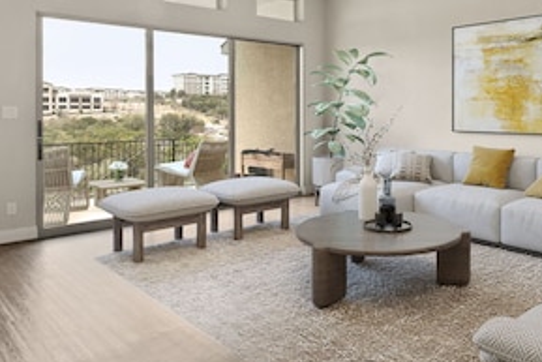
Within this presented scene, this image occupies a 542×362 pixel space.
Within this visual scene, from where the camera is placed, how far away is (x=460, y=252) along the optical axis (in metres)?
3.44

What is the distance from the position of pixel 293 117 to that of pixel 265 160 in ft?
2.41

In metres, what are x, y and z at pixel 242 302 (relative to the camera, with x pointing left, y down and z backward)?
(0.14, 0.76, -3.47)

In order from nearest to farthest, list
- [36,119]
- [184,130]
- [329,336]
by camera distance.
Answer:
1. [329,336]
2. [36,119]
3. [184,130]

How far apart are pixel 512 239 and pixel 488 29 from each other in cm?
236

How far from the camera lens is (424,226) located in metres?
3.62

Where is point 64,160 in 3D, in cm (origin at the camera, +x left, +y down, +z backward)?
(202, -26, -561)

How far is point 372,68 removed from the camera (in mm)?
6624

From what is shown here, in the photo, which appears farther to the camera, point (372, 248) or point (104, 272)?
point (104, 272)

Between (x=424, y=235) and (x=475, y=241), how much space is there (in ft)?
4.79

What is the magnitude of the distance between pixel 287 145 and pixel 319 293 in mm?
4287

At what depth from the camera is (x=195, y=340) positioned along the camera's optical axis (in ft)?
9.88

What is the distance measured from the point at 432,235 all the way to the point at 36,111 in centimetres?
399

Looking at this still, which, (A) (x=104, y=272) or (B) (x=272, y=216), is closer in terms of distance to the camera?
(A) (x=104, y=272)

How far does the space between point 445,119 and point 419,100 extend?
476 mm

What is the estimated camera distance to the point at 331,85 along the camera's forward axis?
688 cm

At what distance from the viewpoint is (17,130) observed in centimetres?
526

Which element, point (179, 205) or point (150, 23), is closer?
point (179, 205)

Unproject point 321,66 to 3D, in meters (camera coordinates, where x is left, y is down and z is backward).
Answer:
(-0.78, -1.70, -7.25)

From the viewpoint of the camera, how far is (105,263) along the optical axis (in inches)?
178

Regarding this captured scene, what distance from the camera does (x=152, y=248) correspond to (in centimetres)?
487

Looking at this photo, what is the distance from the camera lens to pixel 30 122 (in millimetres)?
5318

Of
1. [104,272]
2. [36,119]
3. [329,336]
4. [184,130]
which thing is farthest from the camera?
[184,130]
